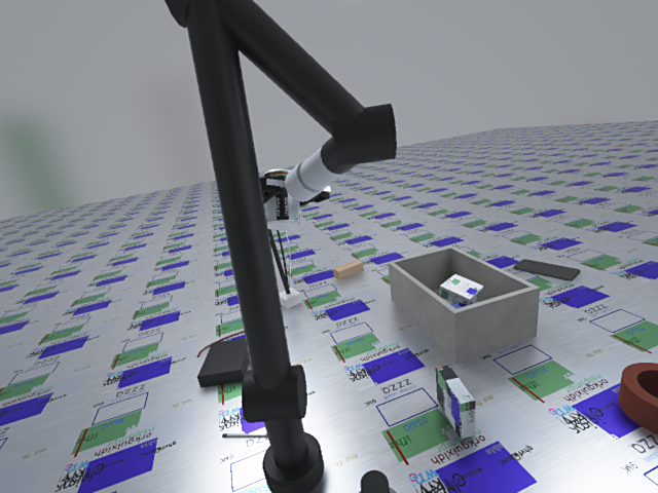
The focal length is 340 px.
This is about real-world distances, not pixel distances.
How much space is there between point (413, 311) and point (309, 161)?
0.49 meters

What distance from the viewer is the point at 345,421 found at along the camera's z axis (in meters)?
0.60

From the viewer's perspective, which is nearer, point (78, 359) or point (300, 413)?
point (300, 413)

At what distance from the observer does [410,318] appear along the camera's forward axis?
0.86 m

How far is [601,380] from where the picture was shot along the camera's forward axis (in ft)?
1.98

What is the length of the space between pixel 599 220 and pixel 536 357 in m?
0.95

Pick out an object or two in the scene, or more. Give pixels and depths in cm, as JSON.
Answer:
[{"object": "block", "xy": [348, 269], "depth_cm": 115.0}, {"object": "box", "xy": [455, 402], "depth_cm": 52.5}, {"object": "phone", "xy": [547, 269], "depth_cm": 98.9}]

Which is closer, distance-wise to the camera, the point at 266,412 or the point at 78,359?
the point at 266,412

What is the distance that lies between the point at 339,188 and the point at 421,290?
2074mm

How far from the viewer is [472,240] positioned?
4.268 feet

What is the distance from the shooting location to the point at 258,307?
1.406 feet

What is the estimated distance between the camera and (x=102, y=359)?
2.950ft

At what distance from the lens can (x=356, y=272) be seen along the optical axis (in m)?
1.17

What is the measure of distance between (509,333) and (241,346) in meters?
0.60

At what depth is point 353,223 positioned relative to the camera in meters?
1.76

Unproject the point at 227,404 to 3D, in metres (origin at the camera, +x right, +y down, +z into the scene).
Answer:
(-0.203, 0.317, 0.682)

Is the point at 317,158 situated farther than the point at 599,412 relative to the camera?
No

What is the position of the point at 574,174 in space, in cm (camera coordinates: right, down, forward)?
(148.9, -44.0, 206.2)
